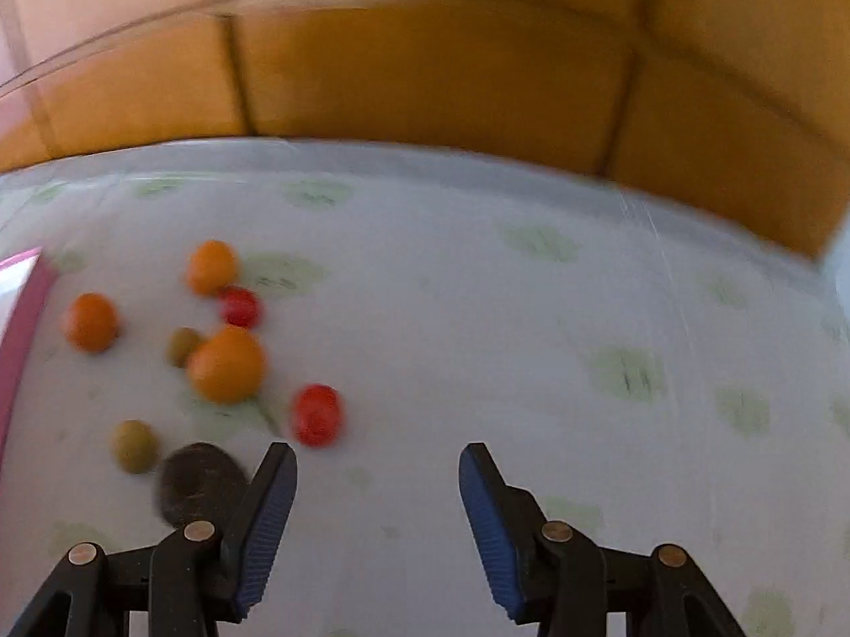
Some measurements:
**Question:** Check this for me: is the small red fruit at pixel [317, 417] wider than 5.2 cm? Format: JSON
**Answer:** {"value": false}

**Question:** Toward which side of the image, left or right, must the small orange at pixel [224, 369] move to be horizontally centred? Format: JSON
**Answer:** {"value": "right"}

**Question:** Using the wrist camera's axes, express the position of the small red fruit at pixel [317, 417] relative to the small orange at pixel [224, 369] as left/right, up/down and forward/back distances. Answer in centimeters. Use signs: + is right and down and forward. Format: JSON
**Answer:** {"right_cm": 4.5, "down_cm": 2.1, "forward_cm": -0.3}

